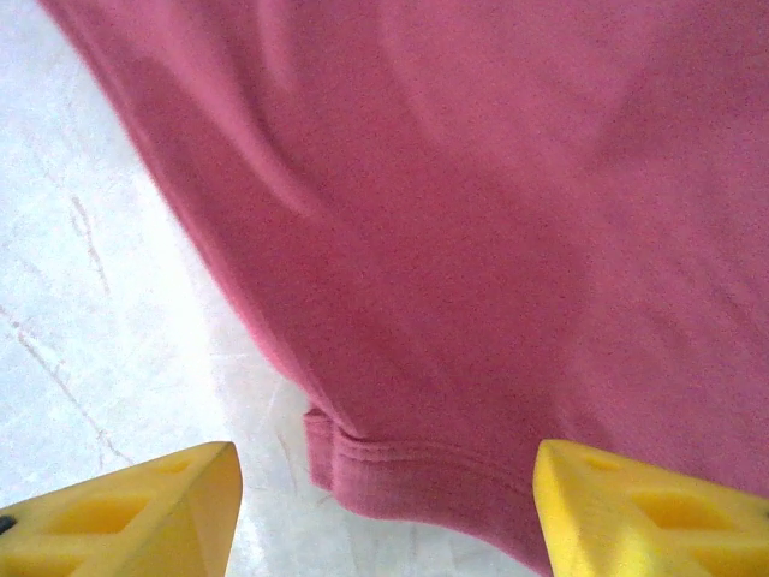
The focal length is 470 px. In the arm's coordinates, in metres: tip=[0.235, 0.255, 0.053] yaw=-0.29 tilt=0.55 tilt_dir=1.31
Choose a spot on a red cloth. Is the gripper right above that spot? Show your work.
Red cloth: at (482, 216)
Going straight down, the gripper lands at: (388, 437)
Error right in the image: about 0.028 m
Error up in the image: about 0.060 m
Image right, in the arm's axes = (cos(yaw), sin(yaw)) = (cos(-0.29), sin(-0.29)) = (0.958, -0.286)
Image up, in the arm's axes = (-sin(yaw), cos(yaw)) = (0.286, 0.958)
Move = error right * image right + error up * image up = 0.028 * (0.958, -0.286) + 0.060 * (0.286, 0.958) = (0.044, 0.049) m
New position = tip + move = (0.235, 0.255) + (0.044, 0.049) = (0.279, 0.304) m
Length of the move = sqrt(0.044^2 + 0.049^2) = 0.066 m
Lined up (within 0.02 m)? 0.066 >= 0.02, so no
